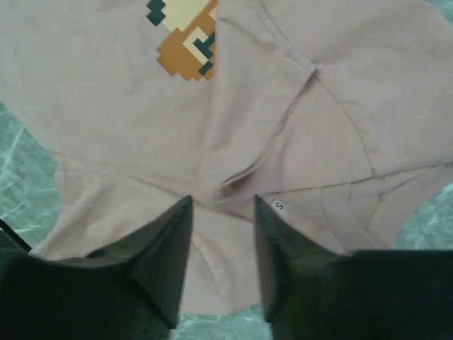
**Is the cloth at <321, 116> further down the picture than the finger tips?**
No.

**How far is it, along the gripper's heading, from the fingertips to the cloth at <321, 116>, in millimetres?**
The cloth at <321, 116> is 109 millimetres ahead.

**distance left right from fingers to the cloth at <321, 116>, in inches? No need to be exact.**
Looks like 3 inches right.

